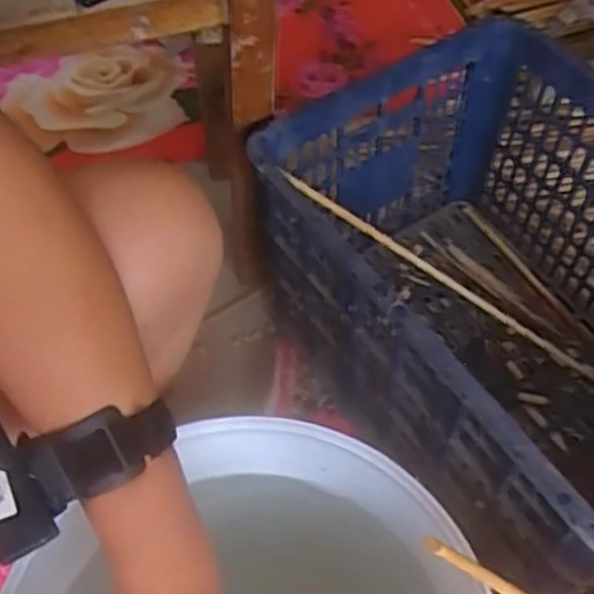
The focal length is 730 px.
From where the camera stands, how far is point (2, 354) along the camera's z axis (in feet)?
1.11

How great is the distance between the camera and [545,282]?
94.4 centimetres

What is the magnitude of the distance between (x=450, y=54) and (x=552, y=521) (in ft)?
1.66

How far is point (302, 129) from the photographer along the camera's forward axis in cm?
74.6

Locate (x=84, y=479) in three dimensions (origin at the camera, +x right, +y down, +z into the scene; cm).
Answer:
(-10.1, 8.7, 33.7)

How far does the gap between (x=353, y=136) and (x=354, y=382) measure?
265mm

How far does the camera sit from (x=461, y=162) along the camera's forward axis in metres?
0.96

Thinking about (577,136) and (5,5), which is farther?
(577,136)

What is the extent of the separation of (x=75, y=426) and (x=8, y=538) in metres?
0.06

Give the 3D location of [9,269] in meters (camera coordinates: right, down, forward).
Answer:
(-0.126, -0.012, 0.317)

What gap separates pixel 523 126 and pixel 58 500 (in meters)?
0.71

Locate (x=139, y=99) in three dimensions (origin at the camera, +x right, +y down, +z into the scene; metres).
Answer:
(-0.241, -0.300, 1.135)

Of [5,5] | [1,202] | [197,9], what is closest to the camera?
[1,202]

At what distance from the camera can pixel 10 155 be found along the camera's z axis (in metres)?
0.32

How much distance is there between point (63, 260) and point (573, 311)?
73.5 centimetres

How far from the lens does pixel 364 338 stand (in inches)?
27.72

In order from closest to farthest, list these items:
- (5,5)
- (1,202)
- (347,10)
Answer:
(1,202), (5,5), (347,10)

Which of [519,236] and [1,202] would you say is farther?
[519,236]

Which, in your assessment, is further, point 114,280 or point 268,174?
point 268,174

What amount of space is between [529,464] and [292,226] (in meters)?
0.33

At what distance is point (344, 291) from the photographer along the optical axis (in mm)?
699

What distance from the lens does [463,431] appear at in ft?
2.01

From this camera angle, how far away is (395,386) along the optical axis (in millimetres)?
697
